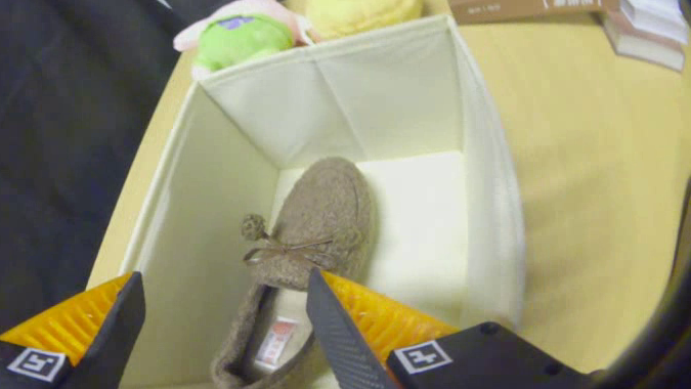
- nearer to lens (the spot at (339, 330) / the spot at (409, 34)): the spot at (339, 330)
- the spot at (99, 26) depth estimate: 482 mm
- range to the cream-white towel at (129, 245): not found
